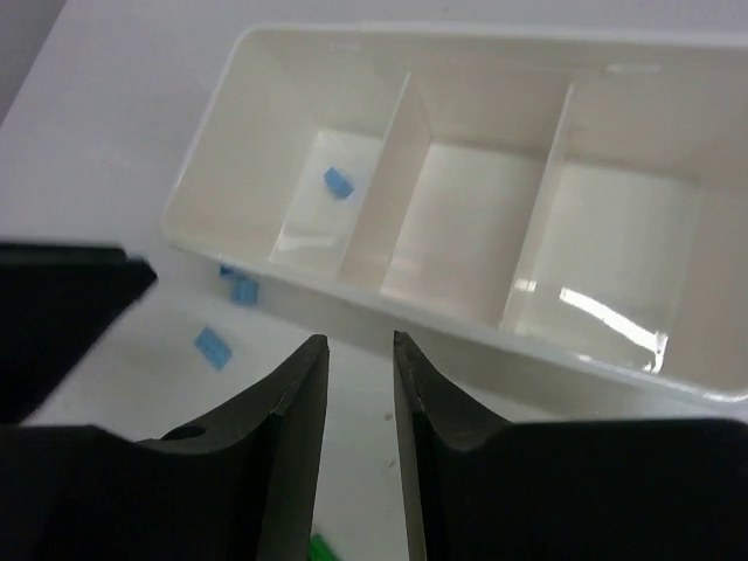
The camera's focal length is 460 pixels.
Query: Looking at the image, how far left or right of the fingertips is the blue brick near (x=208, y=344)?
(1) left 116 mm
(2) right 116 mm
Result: 1
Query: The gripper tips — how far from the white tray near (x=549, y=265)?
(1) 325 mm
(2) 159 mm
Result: 2
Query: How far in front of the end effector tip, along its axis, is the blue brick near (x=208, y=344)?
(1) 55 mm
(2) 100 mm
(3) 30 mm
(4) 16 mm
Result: 2
